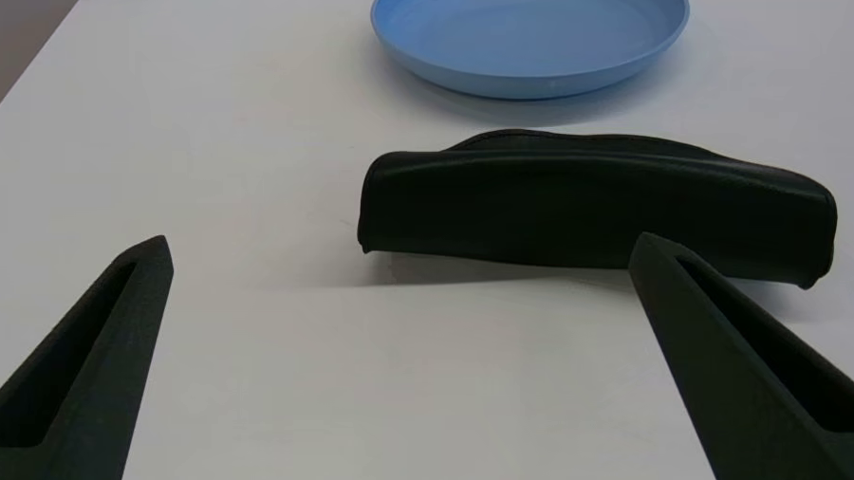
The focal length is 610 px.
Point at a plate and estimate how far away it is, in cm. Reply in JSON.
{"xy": [529, 20], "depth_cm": 42.8}
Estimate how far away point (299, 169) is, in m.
0.34
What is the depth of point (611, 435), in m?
0.22
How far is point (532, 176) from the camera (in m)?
0.24
